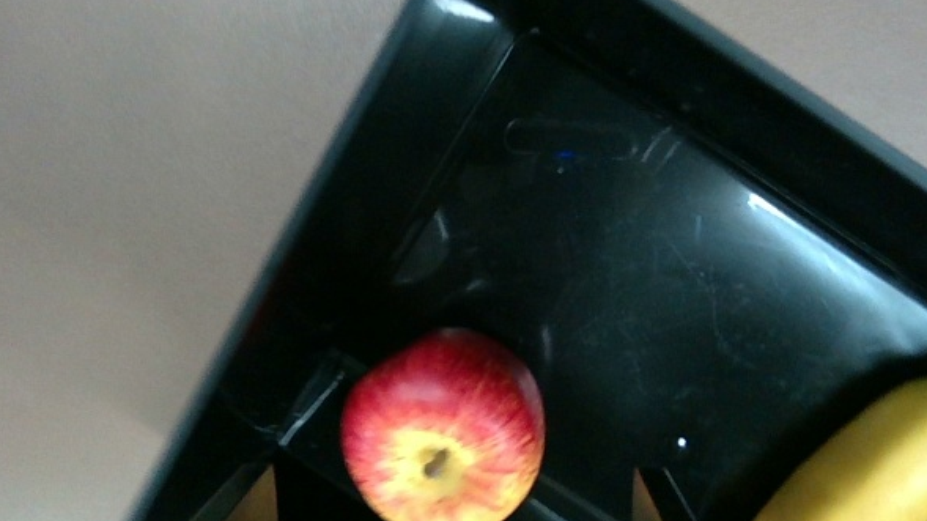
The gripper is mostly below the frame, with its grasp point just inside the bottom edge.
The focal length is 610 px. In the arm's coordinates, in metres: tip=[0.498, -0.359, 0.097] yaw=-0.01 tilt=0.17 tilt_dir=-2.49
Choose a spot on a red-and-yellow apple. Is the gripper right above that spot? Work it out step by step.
Red-and-yellow apple: pixel (443, 435)
Going straight down, the gripper lands at: (477, 439)
Offset right in the picture ≈ -0.012 m
Offset up in the picture ≈ 0.001 m
Picture right, in the arm's axes = (cos(yaw), sin(yaw)) = (cos(-0.01), sin(-0.01)) = (1.000, -0.010)
Picture up, in the arm's axes = (-sin(yaw), cos(yaw)) = (0.010, 1.000)
Move = offset right · picture right + offset up · picture up = -0.012 · (1.000, -0.010) + 0.001 · (0.010, 1.000) = (-0.012, 0.001) m
Target = tip + move = (0.498, -0.359) + (-0.012, 0.001) = (0.486, -0.358) m
Distance to move = √((-0.012)² + 0.001²) = 0.012 m
Lined up (within 0.02 m)? 0.012 < 0.02, so yes
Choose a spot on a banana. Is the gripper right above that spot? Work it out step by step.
Banana: pixel (883, 479)
Going straight down, the gripper lands at: (477, 439)
Offset right in the picture ≈ 0.141 m
Offset up in the picture ≈ -0.024 m
Picture right, in the arm's axes = (cos(yaw), sin(yaw)) = (cos(-0.01), sin(-0.01)) = (1.000, -0.010)
Picture up, in the arm's axes = (-sin(yaw), cos(yaw)) = (0.010, 1.000)
Move = offset right · picture right + offset up · picture up = 0.141 · (1.000, -0.010) + (-0.024) · (0.010, 1.000) = (0.141, -0.025) m
Target = tip + move = (0.498, -0.359) + (0.141, -0.025) = (0.639, -0.384) m
Distance to move = √(0.141² + (-0.025)²) = 0.143 m
Lined up (within 0.02 m)? 0.143 ≥ 0.02, so no
